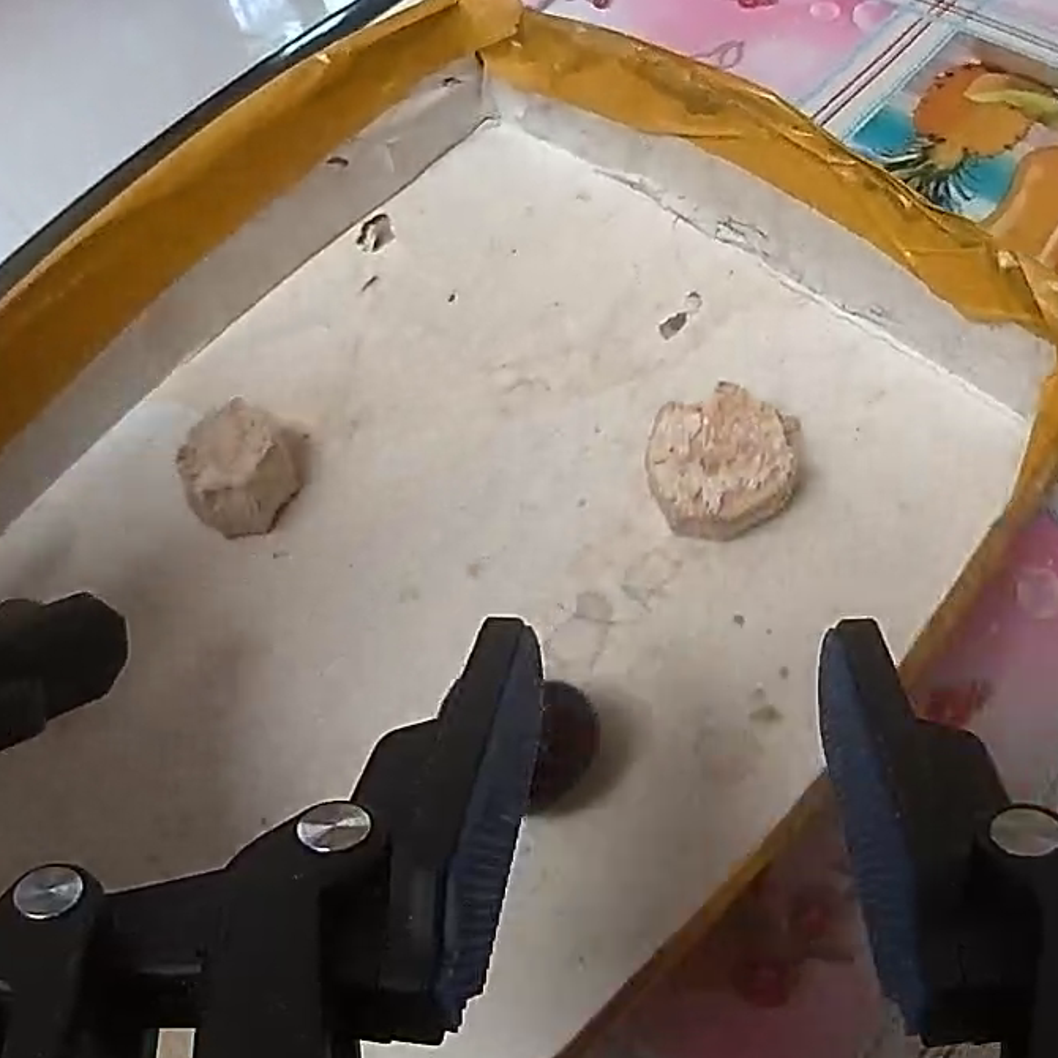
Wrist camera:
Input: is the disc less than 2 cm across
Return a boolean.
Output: False
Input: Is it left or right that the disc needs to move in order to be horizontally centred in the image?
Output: Left.
